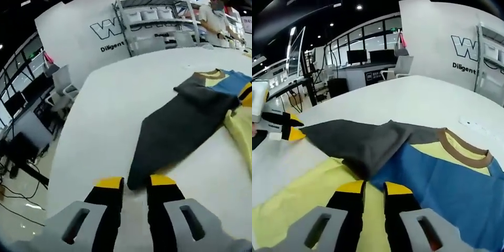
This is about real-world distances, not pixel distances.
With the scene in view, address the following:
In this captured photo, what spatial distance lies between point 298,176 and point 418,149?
213 millimetres

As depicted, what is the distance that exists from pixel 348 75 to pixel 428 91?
1972mm

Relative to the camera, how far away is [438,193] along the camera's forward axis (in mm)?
108

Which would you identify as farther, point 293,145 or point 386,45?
point 386,45

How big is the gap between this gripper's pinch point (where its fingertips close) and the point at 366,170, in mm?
26

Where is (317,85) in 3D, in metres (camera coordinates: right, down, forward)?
(-2.046, -1.437, 3.234)

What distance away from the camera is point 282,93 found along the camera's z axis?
1.098 ft

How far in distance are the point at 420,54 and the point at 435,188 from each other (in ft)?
8.449

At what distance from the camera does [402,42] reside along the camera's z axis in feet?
5.975

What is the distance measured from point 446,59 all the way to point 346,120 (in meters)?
2.494

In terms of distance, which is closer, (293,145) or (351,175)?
(351,175)

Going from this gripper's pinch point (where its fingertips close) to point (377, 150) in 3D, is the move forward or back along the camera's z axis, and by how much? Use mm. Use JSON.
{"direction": "forward", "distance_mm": 47}

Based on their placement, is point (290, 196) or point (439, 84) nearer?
point (290, 196)

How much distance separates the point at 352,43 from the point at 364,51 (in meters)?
2.026

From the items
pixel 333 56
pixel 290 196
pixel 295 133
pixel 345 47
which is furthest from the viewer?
pixel 333 56

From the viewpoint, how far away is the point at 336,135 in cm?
21.8

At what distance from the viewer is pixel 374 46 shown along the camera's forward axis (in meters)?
3.112

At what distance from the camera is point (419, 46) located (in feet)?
5.973

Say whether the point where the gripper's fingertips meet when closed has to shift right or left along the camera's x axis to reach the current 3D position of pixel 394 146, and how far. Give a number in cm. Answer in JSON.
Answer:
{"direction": "right", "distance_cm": 2.3}

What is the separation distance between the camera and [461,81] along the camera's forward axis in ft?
5.526

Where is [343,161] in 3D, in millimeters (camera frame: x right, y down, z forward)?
(-52, 53, 154)

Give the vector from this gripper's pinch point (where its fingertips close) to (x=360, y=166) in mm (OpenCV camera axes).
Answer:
(-29, -4, 22)

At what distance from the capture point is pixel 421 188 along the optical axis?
117mm

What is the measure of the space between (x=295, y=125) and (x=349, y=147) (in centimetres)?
17.3

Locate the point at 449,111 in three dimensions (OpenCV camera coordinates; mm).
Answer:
(229, -50, 298)

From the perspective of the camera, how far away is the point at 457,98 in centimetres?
40.8

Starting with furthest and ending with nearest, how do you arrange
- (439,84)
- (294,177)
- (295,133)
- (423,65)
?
1. (423,65)
2. (439,84)
3. (295,133)
4. (294,177)
